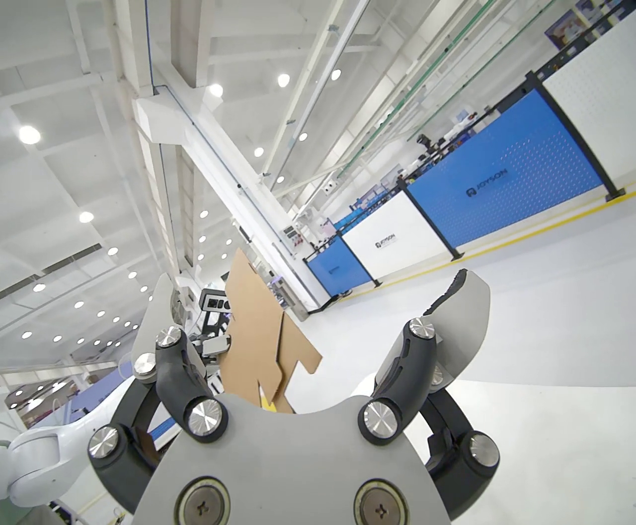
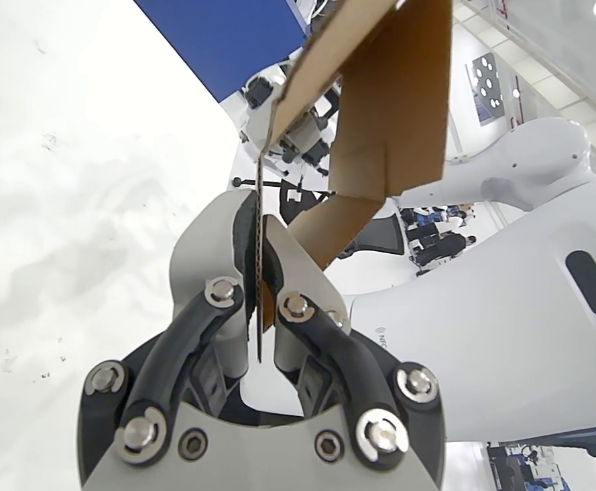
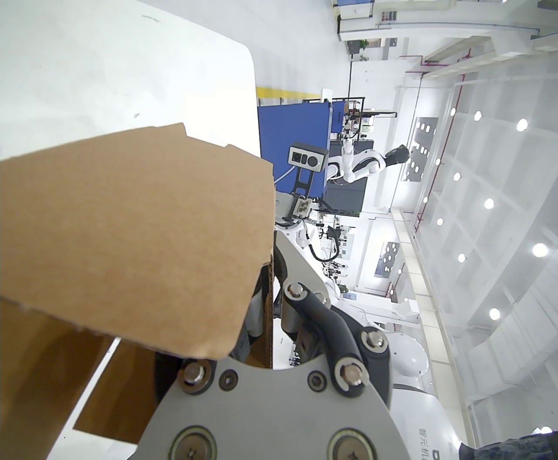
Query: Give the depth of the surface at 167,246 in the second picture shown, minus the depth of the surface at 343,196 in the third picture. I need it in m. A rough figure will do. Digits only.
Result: -5.4
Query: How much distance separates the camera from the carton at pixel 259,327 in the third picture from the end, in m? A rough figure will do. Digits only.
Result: 0.3
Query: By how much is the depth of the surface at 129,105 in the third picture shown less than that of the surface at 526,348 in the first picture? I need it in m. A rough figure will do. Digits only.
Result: 0.9
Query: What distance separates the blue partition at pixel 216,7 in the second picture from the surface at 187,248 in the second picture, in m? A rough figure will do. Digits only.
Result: 1.6
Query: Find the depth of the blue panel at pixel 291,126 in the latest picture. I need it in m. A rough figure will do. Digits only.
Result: 1.4
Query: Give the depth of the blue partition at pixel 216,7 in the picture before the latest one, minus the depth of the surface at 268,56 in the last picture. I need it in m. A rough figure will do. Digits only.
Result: -0.9
